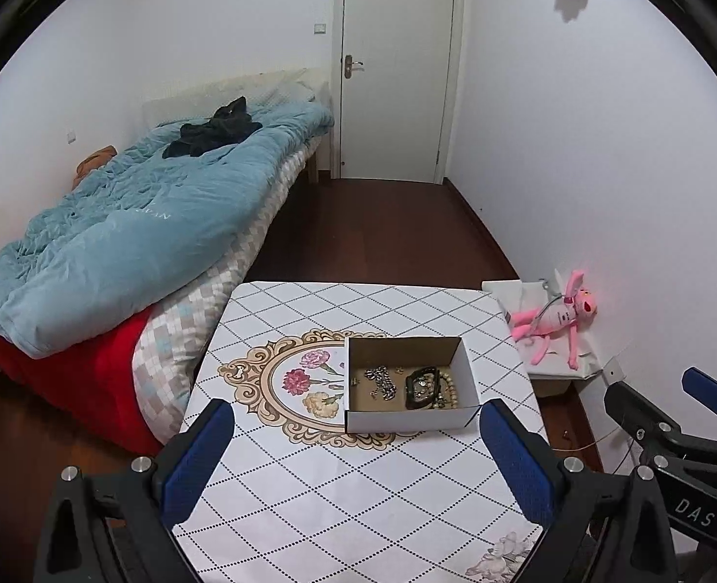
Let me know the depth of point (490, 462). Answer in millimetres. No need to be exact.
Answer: 342
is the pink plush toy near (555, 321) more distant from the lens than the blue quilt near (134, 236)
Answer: Yes.
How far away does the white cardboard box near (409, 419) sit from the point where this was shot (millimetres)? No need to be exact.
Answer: 353
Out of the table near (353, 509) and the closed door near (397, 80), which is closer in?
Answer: table
